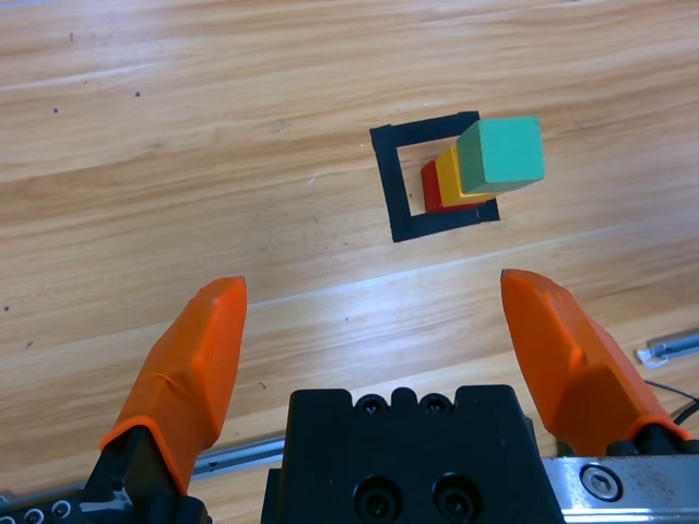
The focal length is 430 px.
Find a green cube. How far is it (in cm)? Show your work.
Location: (500, 150)
Endpoints: (460, 159), (542, 150)
Span in the image = √((542 - 460)² + (159 - 150)²) = 82 px
Actual span ≈ 5.2 cm
Depth = focal length · actual span / span in the image = 430 · 5.2 / 82 = 27.3 cm
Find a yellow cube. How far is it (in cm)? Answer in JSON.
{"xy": [452, 193], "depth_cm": 32.2}
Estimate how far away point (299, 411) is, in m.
0.08
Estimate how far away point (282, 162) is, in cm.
37.2
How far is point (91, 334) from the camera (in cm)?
35.2
